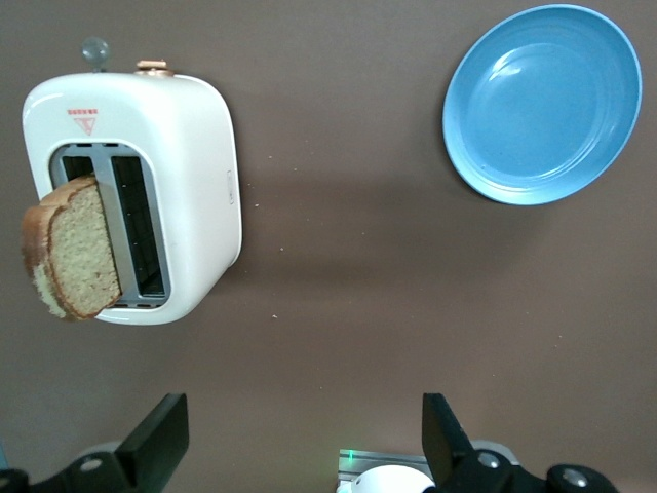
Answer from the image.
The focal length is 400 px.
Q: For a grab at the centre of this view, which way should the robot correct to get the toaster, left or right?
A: left
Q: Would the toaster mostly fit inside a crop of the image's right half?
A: no
